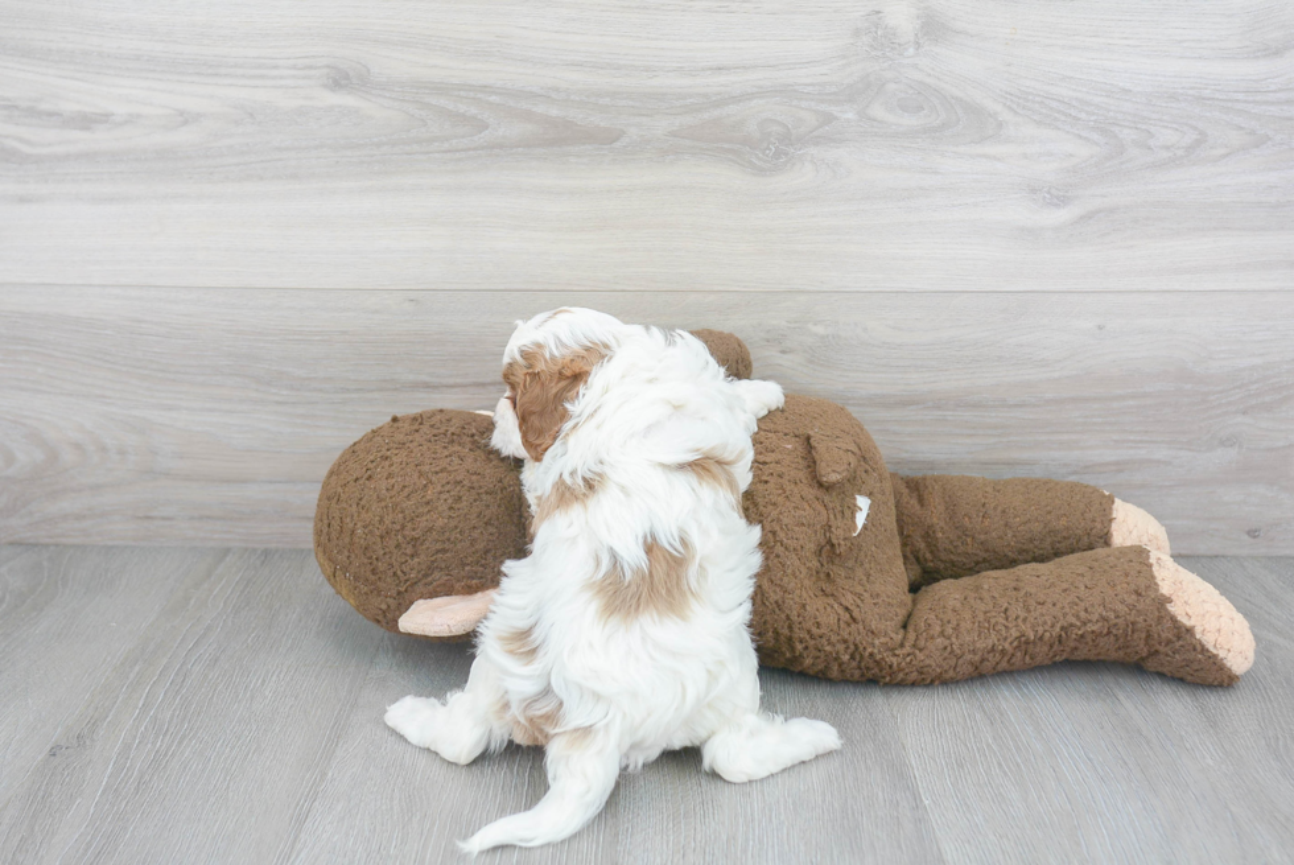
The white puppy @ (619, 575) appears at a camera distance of 65.9 cm.
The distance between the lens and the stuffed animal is 75.0 cm.
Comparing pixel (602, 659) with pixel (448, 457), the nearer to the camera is pixel (602, 659).
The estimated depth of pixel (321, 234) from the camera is 86.2 cm.
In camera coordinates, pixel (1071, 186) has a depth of 84.5 cm.
